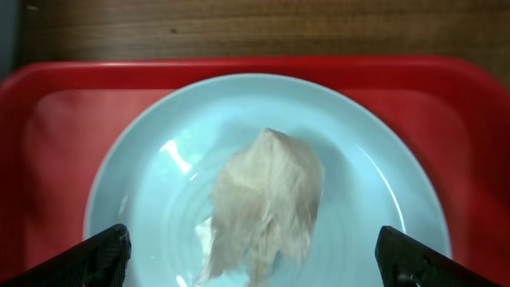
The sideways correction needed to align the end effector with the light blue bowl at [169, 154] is 0.05 m left.
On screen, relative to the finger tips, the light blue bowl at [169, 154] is higher.
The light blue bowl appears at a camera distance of 0.15 m.
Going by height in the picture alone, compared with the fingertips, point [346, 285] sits lower.
